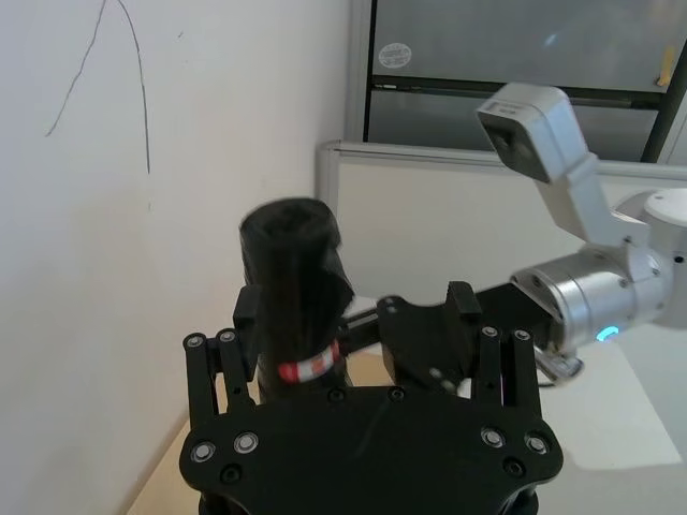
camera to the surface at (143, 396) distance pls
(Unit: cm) 34.4
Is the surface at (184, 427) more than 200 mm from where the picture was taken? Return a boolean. true
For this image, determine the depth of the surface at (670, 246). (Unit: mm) 249
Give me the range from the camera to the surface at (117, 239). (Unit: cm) 28.2
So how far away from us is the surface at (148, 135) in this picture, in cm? 28.8
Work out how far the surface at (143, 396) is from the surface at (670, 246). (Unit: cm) 39.0
